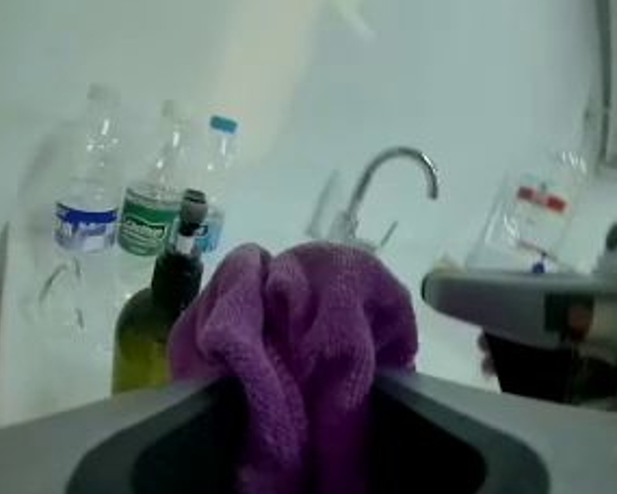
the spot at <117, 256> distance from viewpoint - 314 millimeters
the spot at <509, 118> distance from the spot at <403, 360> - 1367 millimeters
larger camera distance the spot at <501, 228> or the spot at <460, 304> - the spot at <501, 228>
